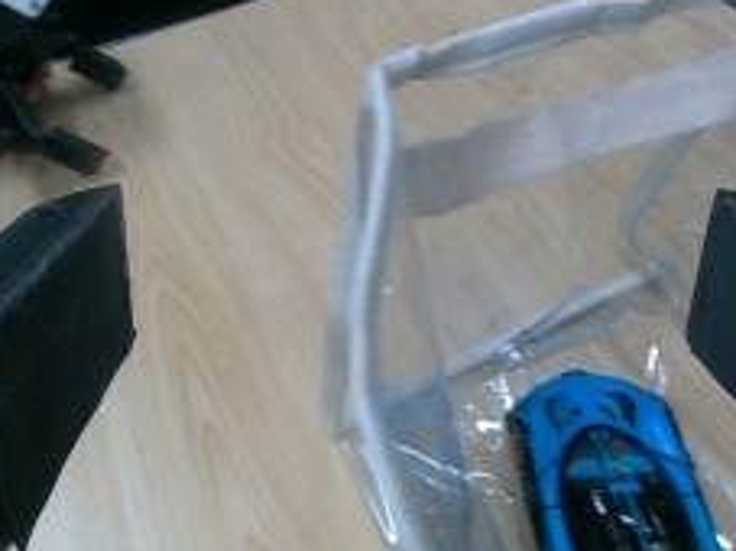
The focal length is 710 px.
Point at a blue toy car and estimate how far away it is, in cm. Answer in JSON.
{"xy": [607, 478], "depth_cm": 27.9}
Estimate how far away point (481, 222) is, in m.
0.41
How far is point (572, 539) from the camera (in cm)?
26.5
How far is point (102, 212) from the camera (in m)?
0.09
